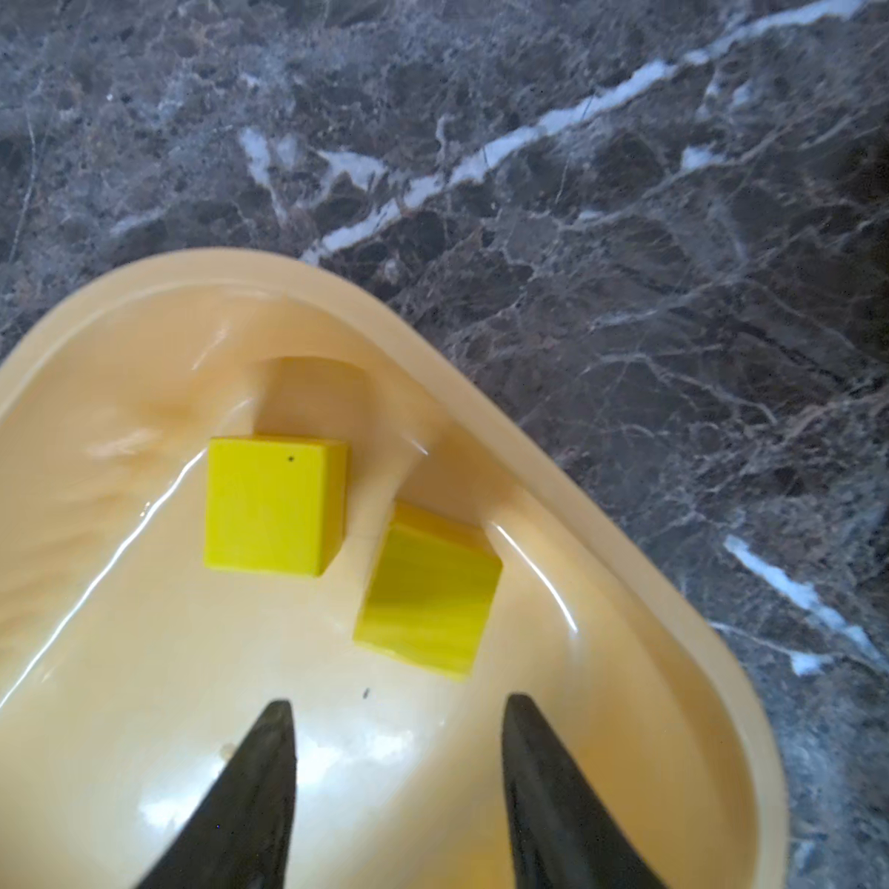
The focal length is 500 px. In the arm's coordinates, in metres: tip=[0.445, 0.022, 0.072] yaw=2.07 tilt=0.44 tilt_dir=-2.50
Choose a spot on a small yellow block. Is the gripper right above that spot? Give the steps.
Small yellow block: at (274, 476)
Going straight down, the gripper lands at: (406, 664)
Error right in the image ~ -0.032 m
Error up in the image ~ 0.041 m
Image right, in the arm's axes = (cos(yaw), sin(yaw)) = (cos(2.07), sin(2.07)) = (-0.479, 0.878)
Image up, in the arm's axes = (-sin(yaw), cos(yaw)) = (-0.878, -0.479)
Move = error right * image right + error up * image up = -0.032 * (-0.479, 0.878) + 0.041 * (-0.878, -0.479) = (-0.021, -0.048) m
Target = tip + move = (0.445, 0.022) + (-0.021, -0.048) = (0.424, -0.026) m
Length of the move = sqrt((-0.021)**2 + (-0.048)**2) = 0.052 m
Lined up (within 0.02 m)? 0.052 >= 0.02, so no
